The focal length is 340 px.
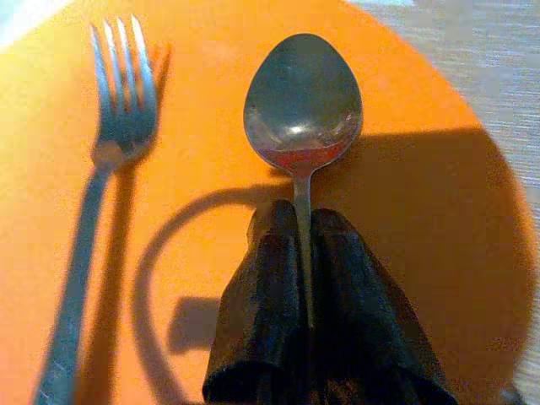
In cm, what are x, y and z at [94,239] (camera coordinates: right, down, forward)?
(-5.7, 1.3, 11.1)

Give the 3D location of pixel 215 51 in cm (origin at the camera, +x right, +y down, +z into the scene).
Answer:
(-2.4, -6.4, 14.6)

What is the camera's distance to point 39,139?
0.129 m

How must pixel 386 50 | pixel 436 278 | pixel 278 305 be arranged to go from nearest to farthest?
pixel 278 305, pixel 436 278, pixel 386 50

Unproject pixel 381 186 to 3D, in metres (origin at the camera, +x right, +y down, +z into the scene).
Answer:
(0.036, -0.004, 0.111)

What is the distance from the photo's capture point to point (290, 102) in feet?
0.380

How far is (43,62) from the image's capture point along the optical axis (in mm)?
143

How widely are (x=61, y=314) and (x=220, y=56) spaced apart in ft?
0.366

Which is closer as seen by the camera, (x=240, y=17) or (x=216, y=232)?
(x=216, y=232)

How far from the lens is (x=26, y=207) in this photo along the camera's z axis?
0.117m

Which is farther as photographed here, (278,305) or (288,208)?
(288,208)

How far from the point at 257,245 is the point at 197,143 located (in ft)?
0.202

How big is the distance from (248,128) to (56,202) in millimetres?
71

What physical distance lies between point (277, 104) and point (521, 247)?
0.086 metres

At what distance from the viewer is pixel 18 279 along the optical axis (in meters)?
0.105

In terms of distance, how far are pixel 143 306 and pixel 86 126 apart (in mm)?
75

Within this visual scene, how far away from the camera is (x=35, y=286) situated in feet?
0.339

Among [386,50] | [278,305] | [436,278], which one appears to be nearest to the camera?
[278,305]

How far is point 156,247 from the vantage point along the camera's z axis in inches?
4.29

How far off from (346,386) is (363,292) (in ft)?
0.057

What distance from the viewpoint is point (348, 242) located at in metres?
0.076

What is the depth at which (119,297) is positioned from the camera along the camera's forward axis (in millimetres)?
101
